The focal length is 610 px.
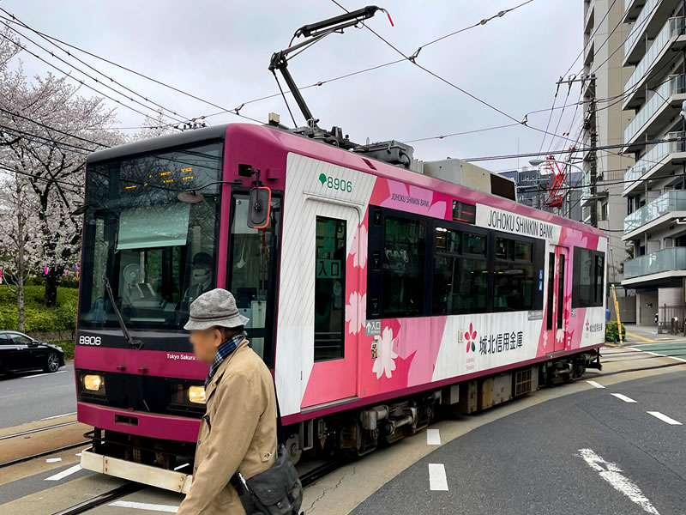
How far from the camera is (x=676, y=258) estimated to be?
32.2 meters

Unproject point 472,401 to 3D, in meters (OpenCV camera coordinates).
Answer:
(1.92, 2.14, 9.05)

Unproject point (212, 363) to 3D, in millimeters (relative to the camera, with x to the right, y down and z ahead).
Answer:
(-575, 466, 2674)

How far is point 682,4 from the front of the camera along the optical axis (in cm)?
3281

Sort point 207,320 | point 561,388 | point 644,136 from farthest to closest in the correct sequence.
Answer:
point 644,136 → point 561,388 → point 207,320

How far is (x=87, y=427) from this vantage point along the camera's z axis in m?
8.13

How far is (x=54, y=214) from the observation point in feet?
83.4

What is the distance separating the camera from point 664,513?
17.0 feet

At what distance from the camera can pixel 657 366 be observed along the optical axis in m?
16.7

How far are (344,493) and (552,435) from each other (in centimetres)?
374

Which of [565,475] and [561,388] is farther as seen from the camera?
[561,388]

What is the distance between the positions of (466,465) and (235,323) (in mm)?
4783

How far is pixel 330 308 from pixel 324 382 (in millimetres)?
708

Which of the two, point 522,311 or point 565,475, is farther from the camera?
point 522,311

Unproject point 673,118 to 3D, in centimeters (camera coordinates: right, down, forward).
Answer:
(1872, -784, 3444)

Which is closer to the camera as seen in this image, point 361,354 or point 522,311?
point 361,354

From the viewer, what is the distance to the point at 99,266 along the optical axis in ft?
18.6

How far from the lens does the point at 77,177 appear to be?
1031 inches

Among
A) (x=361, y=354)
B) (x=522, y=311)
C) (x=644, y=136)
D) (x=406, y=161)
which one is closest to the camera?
(x=361, y=354)

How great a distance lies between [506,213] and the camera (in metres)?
9.35

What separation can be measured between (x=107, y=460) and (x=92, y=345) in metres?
1.03

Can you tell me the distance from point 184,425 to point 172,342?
67cm

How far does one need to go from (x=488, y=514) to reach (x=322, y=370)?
6.23ft
